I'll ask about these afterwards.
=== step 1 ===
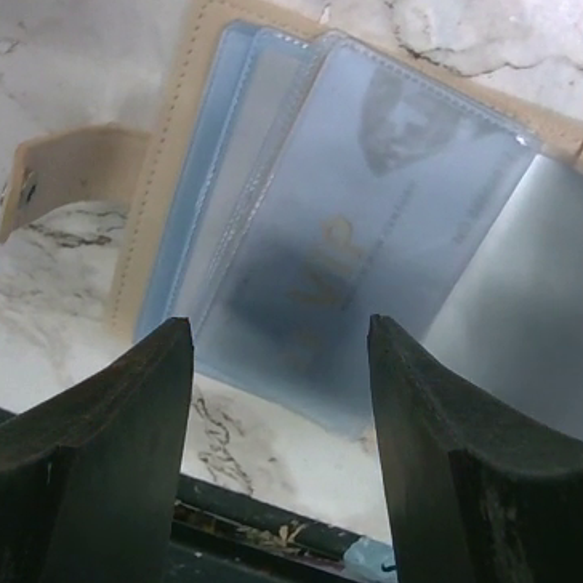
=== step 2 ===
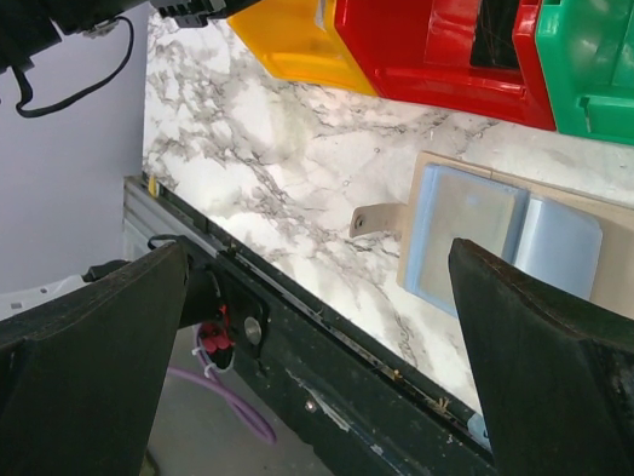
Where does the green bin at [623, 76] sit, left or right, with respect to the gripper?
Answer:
Right.
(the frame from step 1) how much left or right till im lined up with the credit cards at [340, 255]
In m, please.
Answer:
0.016 m right.
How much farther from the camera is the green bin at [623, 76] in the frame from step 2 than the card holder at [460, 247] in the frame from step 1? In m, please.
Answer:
0.079 m.
